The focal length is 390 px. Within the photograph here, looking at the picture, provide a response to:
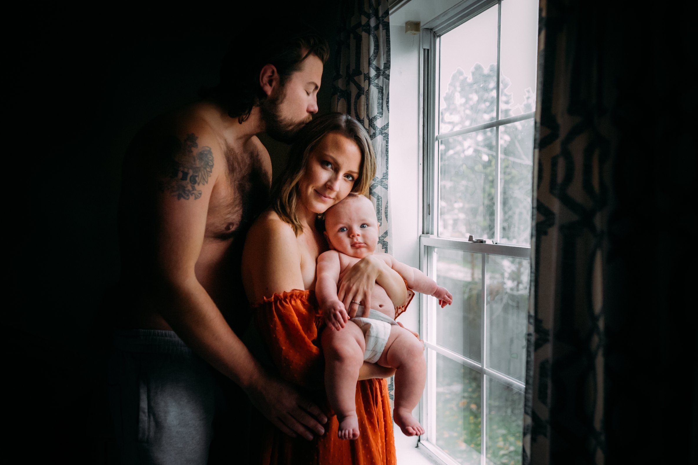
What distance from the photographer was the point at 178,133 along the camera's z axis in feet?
3.30

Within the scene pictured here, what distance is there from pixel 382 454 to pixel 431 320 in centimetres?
74

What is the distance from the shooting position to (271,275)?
3.52 feet

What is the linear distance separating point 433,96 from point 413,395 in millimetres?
1297

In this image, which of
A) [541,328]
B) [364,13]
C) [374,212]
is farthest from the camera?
[364,13]

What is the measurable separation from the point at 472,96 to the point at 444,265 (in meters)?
0.74

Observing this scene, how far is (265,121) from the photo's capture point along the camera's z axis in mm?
1141

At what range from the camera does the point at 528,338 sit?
3.38 feet

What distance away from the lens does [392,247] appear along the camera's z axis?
5.42ft

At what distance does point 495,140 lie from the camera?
150cm

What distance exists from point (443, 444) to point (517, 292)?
2.91 ft

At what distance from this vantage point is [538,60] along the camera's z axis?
0.98 m

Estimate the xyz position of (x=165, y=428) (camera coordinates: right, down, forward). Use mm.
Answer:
(-485, 517, 1023)

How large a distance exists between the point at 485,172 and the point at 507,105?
26 centimetres

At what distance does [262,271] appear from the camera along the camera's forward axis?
42.5 inches

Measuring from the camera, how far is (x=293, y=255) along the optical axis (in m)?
1.11

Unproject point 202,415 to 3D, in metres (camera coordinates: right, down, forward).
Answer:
(-0.41, 0.51, 1.08)

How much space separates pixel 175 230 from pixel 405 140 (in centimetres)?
113

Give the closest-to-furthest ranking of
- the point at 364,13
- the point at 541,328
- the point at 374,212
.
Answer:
the point at 541,328 < the point at 374,212 < the point at 364,13

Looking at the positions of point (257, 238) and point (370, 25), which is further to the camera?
point (370, 25)

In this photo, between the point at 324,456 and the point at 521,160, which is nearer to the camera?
the point at 324,456

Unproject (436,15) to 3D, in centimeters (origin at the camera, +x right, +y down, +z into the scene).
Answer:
(38, -94, 168)

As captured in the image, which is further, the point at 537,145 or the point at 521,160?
the point at 521,160
